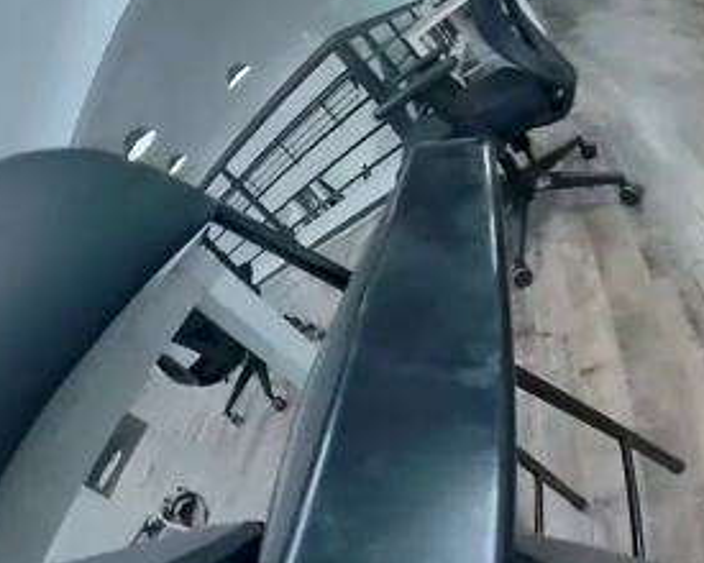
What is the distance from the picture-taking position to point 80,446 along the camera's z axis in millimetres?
282

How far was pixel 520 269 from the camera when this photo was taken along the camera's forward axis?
3.517 feet

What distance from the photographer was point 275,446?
1391mm

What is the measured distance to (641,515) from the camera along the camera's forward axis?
47.3cm
